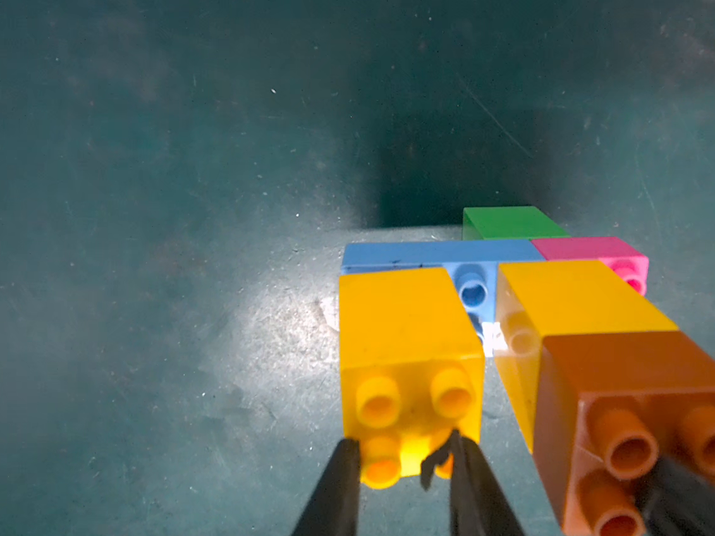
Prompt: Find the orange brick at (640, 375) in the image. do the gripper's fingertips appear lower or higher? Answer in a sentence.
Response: In the image, the gripper's fingertips appear lower than the orange brick at (640, 375).

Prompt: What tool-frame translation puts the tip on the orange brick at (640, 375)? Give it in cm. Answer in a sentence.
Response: The move is 4.6 centimetres right, 2.6 centimetres up and 0.0 centimetres forward.

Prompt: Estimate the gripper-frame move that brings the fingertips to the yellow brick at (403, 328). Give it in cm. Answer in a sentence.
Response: The hand-frame displacement from the fingertips to the yellow brick at (403, 328) is 0.1 centimetres left, 2.3 centimetres up and 1.7 centimetres forward.

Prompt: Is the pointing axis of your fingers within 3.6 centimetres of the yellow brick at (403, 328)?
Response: Yes

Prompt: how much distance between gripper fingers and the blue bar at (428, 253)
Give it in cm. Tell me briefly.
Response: approx 5.7 centimetres

